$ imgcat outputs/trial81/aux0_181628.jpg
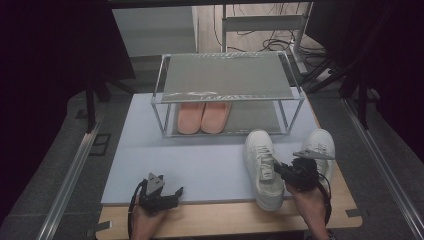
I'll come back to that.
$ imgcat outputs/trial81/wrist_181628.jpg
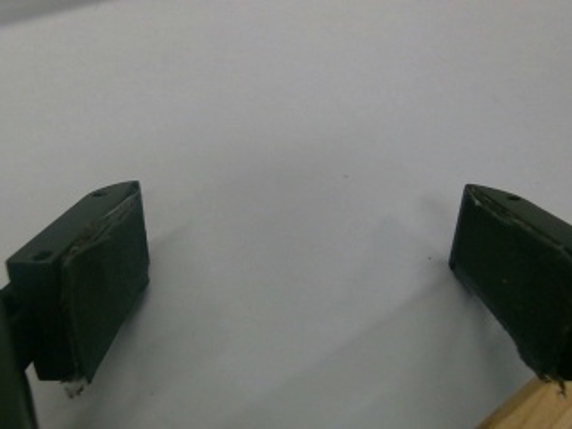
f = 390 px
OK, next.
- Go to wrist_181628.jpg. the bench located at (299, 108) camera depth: 5.4 inches
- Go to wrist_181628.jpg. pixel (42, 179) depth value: 4.6 inches
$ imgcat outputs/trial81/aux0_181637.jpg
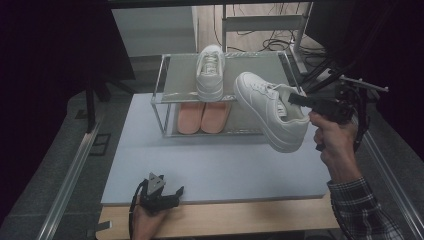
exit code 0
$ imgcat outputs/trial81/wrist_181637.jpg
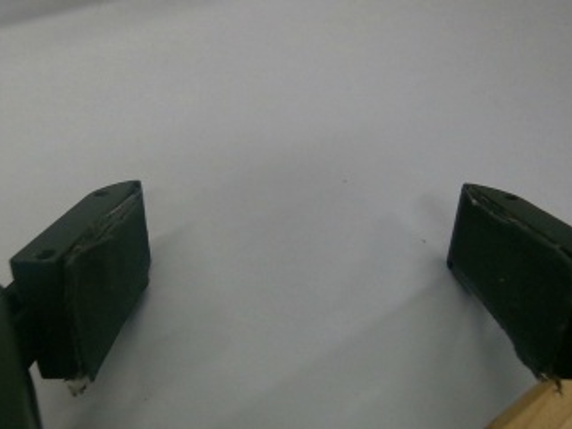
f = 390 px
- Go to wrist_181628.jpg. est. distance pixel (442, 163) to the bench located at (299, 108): 2.0 inches
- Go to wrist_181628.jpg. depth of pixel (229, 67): 5.9 inches
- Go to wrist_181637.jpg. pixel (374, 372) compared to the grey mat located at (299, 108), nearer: pixel (374, 372)
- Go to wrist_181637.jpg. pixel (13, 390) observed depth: 1.6 inches
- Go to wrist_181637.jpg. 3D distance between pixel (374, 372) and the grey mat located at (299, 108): 3.5 inches
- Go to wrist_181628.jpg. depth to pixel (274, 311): 3.8 inches
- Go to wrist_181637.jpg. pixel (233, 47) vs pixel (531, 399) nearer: pixel (531, 399)
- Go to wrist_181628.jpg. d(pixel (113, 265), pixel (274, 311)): 1.6 inches
